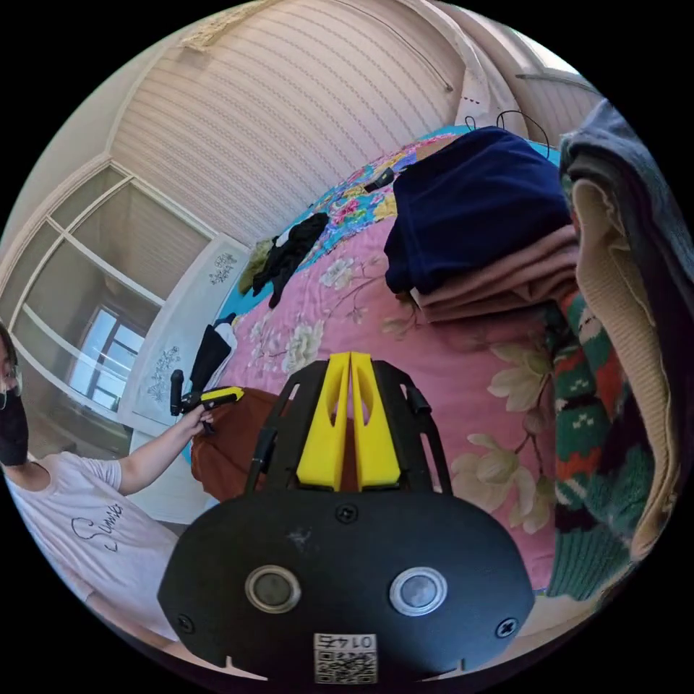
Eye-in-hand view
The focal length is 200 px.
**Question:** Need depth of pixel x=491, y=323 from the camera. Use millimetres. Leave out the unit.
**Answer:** 209

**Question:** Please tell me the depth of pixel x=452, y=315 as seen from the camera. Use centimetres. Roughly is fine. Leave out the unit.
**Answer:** 22

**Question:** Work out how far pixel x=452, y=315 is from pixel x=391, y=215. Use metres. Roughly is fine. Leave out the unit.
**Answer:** 0.41

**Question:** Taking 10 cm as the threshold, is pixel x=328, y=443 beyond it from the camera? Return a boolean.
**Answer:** false

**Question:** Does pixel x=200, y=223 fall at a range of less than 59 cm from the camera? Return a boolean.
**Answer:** false

